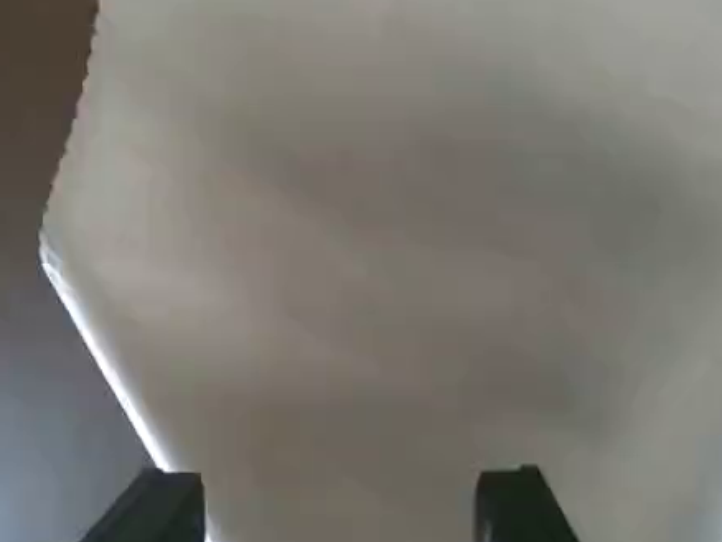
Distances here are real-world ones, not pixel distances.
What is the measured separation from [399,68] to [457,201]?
0.131ft

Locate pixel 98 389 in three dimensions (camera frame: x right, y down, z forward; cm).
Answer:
(-10.4, 4.7, 25.4)

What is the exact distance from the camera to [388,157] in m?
0.183

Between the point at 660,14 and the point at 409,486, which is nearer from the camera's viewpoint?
the point at 660,14

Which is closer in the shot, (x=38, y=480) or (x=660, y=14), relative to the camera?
(x=660, y=14)

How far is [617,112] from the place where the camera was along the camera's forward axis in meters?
0.160

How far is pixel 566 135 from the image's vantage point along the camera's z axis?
0.166 m

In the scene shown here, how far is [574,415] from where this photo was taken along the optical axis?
7.54 inches

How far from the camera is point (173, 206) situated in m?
0.210

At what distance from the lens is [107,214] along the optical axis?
0.220 meters

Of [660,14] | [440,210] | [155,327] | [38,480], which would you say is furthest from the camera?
[38,480]

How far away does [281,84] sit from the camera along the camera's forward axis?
0.608ft

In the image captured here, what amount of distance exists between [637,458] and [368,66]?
5.54 inches

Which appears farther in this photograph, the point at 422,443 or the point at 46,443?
the point at 46,443

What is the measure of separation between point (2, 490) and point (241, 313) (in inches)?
6.90

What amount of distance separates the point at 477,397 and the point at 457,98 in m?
0.092

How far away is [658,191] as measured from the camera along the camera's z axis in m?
0.163

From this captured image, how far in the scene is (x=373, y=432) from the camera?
21.6cm

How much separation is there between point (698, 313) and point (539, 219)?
5.0 centimetres

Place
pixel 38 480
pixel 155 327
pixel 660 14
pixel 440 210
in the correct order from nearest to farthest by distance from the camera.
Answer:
pixel 660 14 < pixel 440 210 < pixel 155 327 < pixel 38 480

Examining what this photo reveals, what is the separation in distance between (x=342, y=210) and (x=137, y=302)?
0.285ft

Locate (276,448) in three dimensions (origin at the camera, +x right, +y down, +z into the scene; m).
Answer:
(-0.030, 0.064, 0.230)

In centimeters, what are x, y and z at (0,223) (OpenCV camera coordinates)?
(-13.2, -1.8, 23.9)
